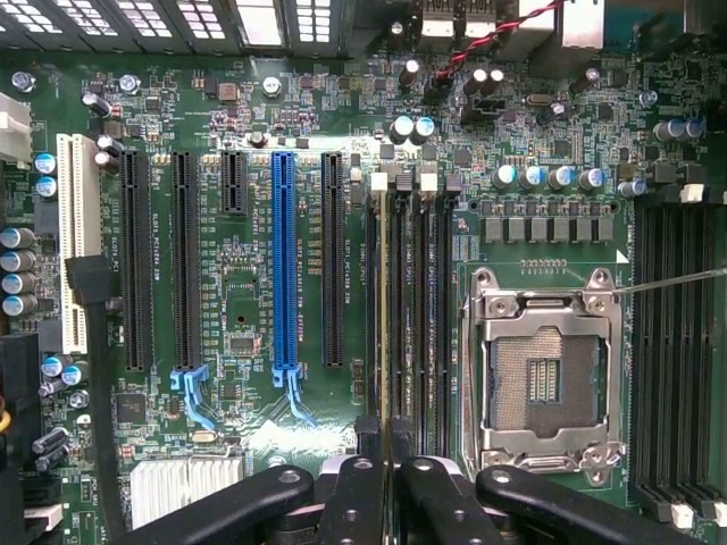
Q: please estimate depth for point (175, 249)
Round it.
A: Roughly 19 centimetres from the viewpoint.
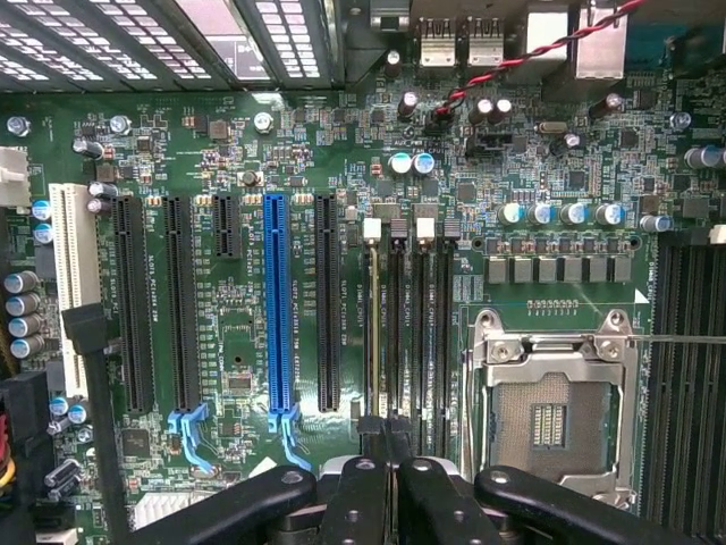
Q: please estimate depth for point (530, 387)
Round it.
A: Roughly 19 centimetres from the viewpoint.
